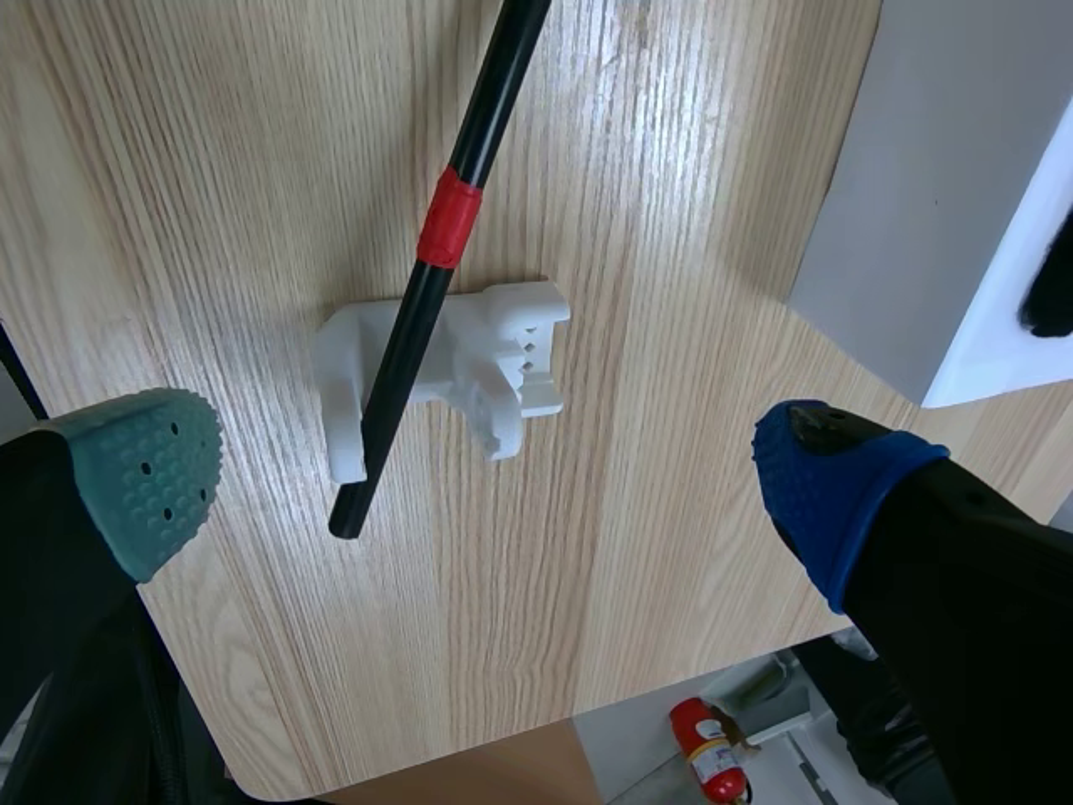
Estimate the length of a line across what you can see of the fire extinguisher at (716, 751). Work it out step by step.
True size ≈ 15.2 cm
Opposite edges: (691, 764), (730, 744)
Size in the image = √((730 − 691)² + (764 − 744)²) = 44 px
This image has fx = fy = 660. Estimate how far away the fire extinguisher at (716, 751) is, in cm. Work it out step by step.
Distance from the camera = focal length × true size / size in the image = 660 × 15.2 / 44 = 228.0 cm
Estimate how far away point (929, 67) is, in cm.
20.4
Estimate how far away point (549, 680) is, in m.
0.412
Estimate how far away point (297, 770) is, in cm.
38.4
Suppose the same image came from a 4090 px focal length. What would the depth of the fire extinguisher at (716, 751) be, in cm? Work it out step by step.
Distance from the camera = focal length × true size / size in the image = 4090 × 15.2 / 44 = 1412.9 cm
